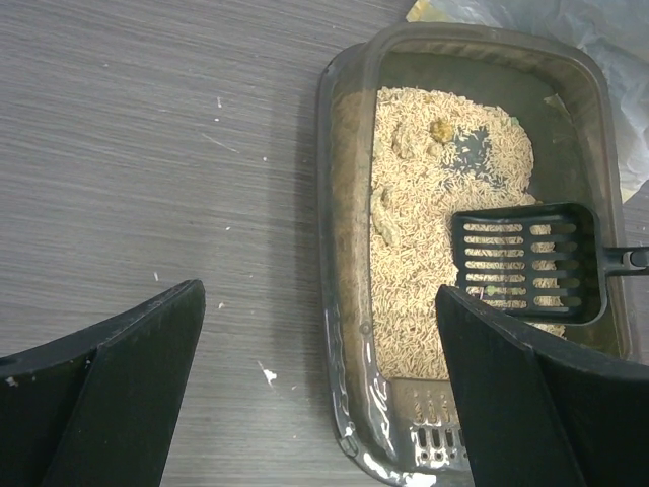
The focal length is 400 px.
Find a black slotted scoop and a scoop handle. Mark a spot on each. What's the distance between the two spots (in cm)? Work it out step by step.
Black slotted scoop: pixel (534, 261), depth ≈ 34.7 cm
Scoop handle: pixel (623, 261), depth ≈ 30.6 cm
Offset in the image plane ≈ 4.8 cm
Depth offset = 34.7 - 30.6 = 4.1 cm
Distance = sqrt(offset in the image plane^2 + depth offset^2) = sqrt(4.8^2 + 4.1^2) = 6.3 cm
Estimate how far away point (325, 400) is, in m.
0.326
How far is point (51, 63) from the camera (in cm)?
33.0
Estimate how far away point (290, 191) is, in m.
0.356
